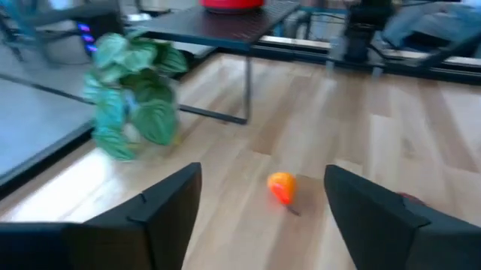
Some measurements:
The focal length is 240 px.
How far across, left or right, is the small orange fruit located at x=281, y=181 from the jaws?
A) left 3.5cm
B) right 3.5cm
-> B)
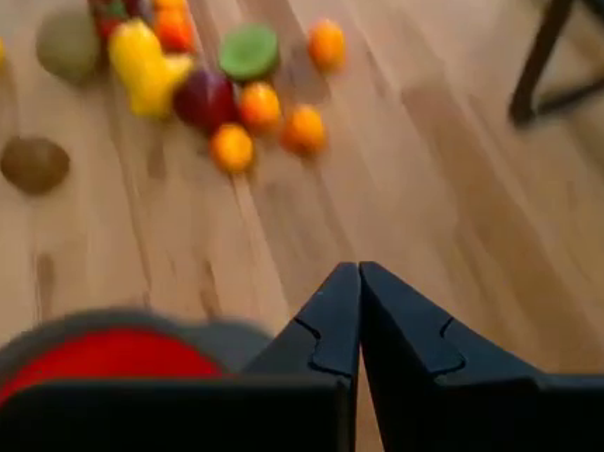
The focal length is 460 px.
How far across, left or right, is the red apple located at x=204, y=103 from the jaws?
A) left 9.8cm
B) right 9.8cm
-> A)
